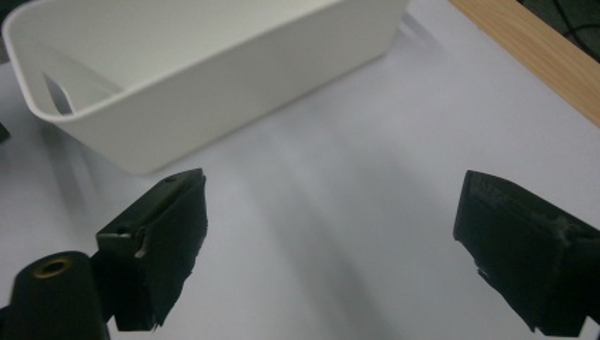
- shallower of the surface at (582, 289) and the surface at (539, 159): surface at (582, 289)
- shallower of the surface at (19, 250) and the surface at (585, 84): surface at (19, 250)
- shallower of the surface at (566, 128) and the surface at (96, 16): surface at (96, 16)
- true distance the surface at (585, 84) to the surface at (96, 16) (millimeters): 449
